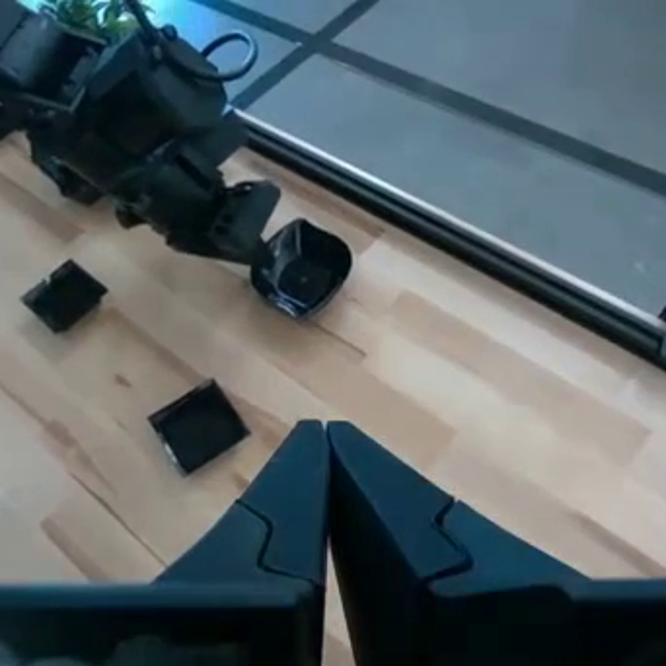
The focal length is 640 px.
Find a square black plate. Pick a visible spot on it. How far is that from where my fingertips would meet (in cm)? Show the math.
Where the fingertips would meet: at (340, 454), depth ≈ 10.9 cm
Square black plate: at (199, 427), depth ≈ 51.0 cm
Ahead = object depth - fingertip depth = 51.0 - 10.9 = 40.1 cm
Right of the fingertips ≈ -7.4 cm
Down from the fingertips ≈ 4.7 cm
Straight-line distance = sqrt(ahead^2 + right^2 + down^2) = sqrt(40.1^2 + (-7.4)^2 + 4.7^2) = 41.0 cm
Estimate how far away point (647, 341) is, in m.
0.50
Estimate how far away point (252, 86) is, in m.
2.07
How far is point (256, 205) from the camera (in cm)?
46.9
